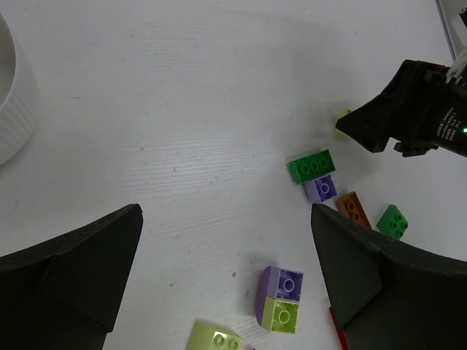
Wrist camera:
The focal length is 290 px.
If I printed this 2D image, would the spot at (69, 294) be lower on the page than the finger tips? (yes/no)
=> Yes.
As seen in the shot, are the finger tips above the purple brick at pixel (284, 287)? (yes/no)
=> Yes.
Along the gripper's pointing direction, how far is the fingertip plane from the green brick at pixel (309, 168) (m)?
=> It's 0.168 metres.
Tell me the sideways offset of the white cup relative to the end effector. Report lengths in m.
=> Estimate: 0.144 metres left.
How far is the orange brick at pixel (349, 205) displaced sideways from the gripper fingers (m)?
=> Estimate: 0.166 metres right.
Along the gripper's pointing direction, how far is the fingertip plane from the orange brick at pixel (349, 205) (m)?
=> 0.141 metres or so.
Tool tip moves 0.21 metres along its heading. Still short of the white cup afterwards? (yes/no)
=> no
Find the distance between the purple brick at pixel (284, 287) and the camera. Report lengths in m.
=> I'd say 0.301 metres.
